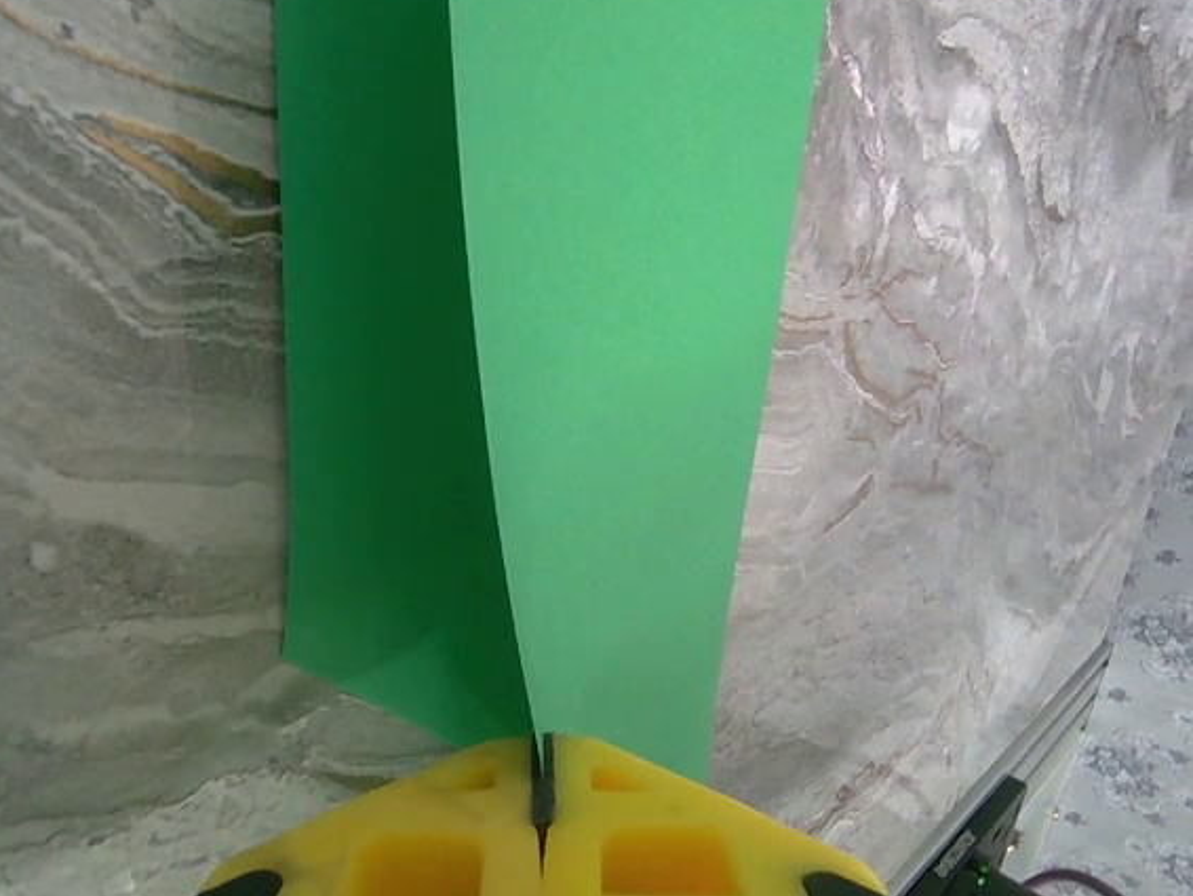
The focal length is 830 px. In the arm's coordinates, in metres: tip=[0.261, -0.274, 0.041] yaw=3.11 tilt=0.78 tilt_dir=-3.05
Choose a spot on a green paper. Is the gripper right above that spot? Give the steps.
Green paper: pixel (399, 606)
Where the gripper would land: (436, 712)
Offset right in the picture ~ -0.001 m
Offset up in the picture ~ 0.015 m
Picture right, in the arm's axes = (cos(yaw), sin(yaw)) = (cos(3.11), sin(3.11)) = (-1.000, 0.032)
Picture up, in the arm's axes = (-sin(yaw), cos(yaw)) = (-0.032, -1.000)
Move = offset right * picture right + offset up * picture up = -0.001 * (-1.000, 0.032) + 0.015 * (-0.032, -1.000) = (0.001, -0.015) m
New position = tip + move = (0.261, -0.274) + (0.001, -0.015) = (0.262, -0.289) m
Distance to move = sqrt(0.001**2 + (-0.015)**2) = 0.015 m
Lined up (within 0.02 m)? 0.015 < 0.02, so yes
